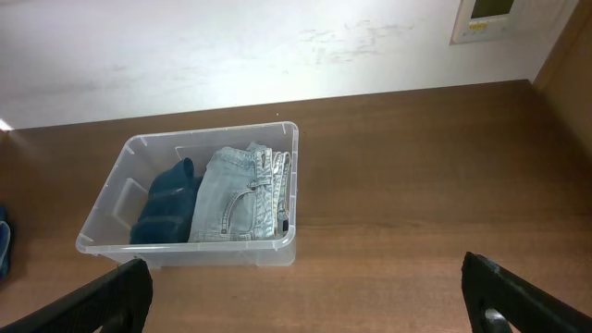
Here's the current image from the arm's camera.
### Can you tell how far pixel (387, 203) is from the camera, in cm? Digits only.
63.1

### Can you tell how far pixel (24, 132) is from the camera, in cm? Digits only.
99.0

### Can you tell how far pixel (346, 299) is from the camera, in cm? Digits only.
52.4

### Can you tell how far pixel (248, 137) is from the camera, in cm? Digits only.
65.8

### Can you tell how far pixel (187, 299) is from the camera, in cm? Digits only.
56.3

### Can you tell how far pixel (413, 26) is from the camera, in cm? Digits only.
70.8

